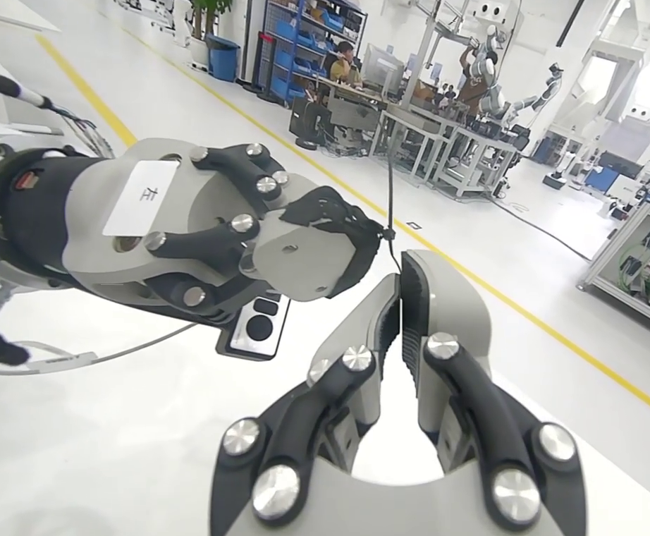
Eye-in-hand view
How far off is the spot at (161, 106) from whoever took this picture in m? Looks like 3.51 m.
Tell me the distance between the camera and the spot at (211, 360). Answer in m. Depth: 0.47 m.
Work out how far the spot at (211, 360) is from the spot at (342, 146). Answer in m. Roughly 4.03 m in a straight line.
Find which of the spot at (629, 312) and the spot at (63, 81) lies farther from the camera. The spot at (63, 81) is farther.
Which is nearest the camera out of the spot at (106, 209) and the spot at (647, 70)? The spot at (106, 209), it seems.
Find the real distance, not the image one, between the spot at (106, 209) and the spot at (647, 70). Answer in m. Around 7.26 m, point to point.
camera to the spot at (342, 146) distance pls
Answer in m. It's about 4.11 m away.
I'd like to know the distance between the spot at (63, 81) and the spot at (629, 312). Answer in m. I get 5.49 m.
